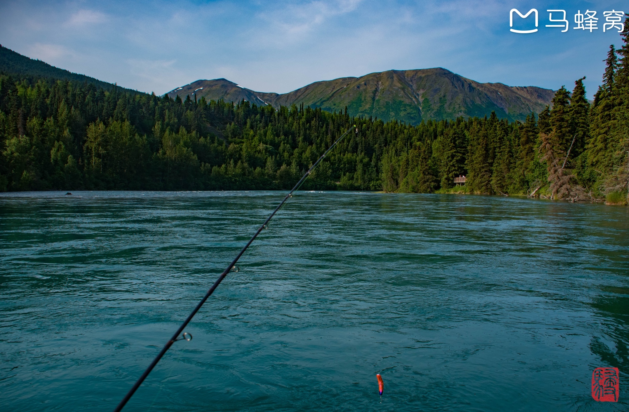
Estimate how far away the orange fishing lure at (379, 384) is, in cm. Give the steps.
Edge pixels: (378, 374), (382, 395)
Actual size ~ 21.3 cm
Apparent size = sqrt((382 - 378)**2 + (395 - 374)**2) = 21 px
Focal length ~ 430 px
Distance from the camera = focal length * actual size / apparent size = 430 * 21.3 / 21 = 436.1 cm
